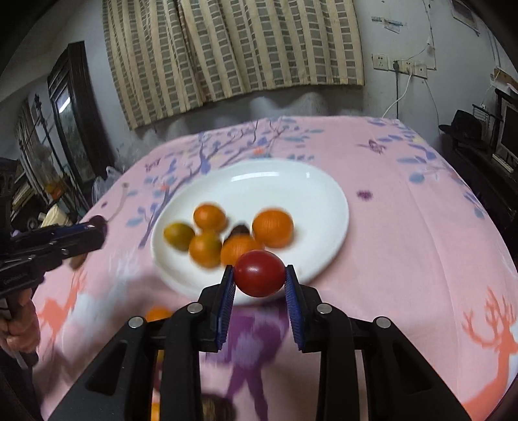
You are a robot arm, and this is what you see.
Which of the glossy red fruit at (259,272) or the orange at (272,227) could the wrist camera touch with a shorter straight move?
The glossy red fruit
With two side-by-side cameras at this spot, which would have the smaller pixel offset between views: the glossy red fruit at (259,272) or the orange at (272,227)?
The orange
